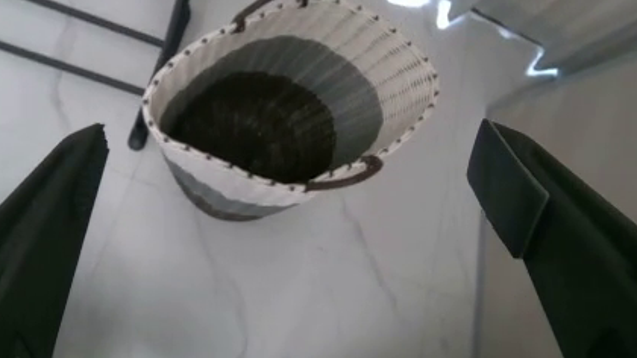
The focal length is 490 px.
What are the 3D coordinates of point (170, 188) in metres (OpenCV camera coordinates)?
(-0.345, 0.023, 1.104)

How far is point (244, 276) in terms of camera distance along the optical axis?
3.739ft

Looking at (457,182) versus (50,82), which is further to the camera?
(457,182)

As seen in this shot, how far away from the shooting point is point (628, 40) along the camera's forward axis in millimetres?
1566

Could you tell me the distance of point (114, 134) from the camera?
106.9 centimetres

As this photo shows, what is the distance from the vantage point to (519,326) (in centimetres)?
128.6

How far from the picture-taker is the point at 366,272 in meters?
1.277

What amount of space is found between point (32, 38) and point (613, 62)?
1.416m

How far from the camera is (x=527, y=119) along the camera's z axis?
4.804 ft

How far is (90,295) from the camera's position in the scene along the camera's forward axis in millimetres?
987

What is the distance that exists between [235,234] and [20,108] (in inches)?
22.13

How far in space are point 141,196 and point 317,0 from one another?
0.580 meters

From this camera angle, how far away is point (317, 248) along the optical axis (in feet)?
4.047

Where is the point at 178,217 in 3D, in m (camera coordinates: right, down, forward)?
(-0.324, 0.088, 1.097)

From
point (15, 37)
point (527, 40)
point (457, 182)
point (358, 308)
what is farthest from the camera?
point (527, 40)

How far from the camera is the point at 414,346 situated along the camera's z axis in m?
1.294

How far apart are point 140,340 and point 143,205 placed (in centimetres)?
28.8

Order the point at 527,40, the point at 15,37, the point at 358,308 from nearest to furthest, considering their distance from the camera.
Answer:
the point at 15,37 → the point at 358,308 → the point at 527,40

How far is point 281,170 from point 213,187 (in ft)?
1.230

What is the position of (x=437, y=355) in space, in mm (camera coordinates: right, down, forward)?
(293, 445, 1316)

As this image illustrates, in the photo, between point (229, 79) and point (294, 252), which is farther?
point (294, 252)

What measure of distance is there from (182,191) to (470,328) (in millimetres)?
838

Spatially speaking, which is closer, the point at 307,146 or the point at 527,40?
the point at 307,146
